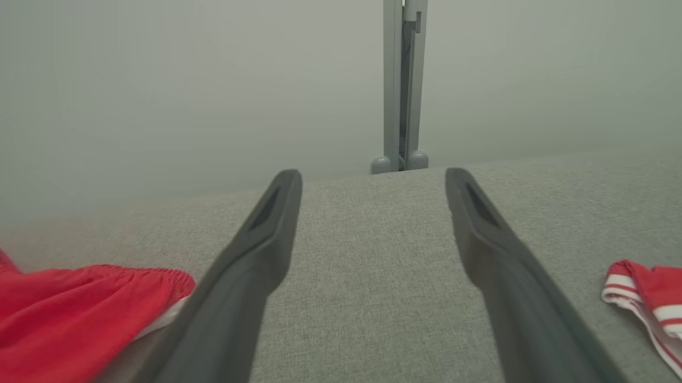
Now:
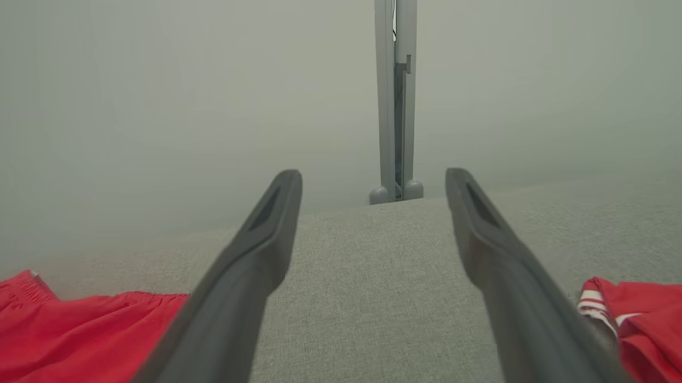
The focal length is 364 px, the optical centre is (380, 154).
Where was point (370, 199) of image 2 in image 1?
[372, 169]
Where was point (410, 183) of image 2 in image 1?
[415, 154]
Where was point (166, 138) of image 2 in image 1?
[151, 98]
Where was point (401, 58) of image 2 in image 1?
[410, 15]
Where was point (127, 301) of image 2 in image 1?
[91, 276]
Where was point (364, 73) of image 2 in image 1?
[370, 31]
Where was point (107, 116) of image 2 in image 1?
[86, 71]
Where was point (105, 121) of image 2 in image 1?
[84, 77]
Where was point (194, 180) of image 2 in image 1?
[182, 144]
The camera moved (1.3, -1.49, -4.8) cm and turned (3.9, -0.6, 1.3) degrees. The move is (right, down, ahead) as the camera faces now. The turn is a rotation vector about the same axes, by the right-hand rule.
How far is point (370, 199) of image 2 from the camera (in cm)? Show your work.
Same point in image 1: (372, 169)
Lens distortion: small
Corrected for the turn = (372, 169) rotated by (-3.9, 0.6, -1.3) degrees = (376, 194)
Parallax in x = 376 - 370 = 6 px, too small to triangulate
Estimated depth ≈ 75.7 cm
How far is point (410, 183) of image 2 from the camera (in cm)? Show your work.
Same point in image 1: (415, 154)
Lens distortion: small
Corrected for the turn = (415, 154) rotated by (-3.9, 0.6, -1.3) degrees = (419, 178)
Parallax in x = 419 - 410 = 9 px, too small to triangulate
Estimated depth ≈ 77.2 cm
